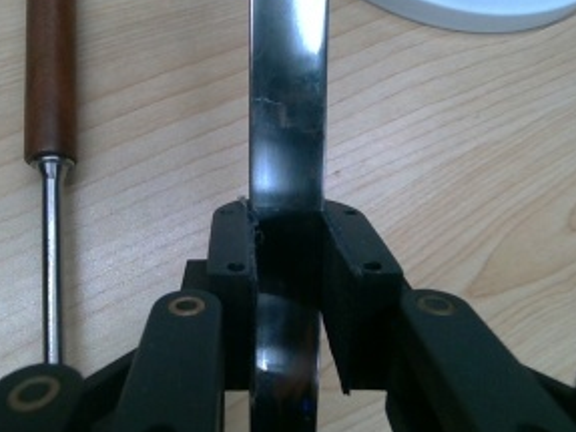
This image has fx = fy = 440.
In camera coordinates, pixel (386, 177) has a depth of 182mm.
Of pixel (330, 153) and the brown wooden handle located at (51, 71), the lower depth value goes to the brown wooden handle located at (51, 71).
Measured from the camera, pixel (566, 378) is 177mm away.
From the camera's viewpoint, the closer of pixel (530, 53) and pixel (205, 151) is pixel (205, 151).
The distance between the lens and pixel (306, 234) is 97mm.
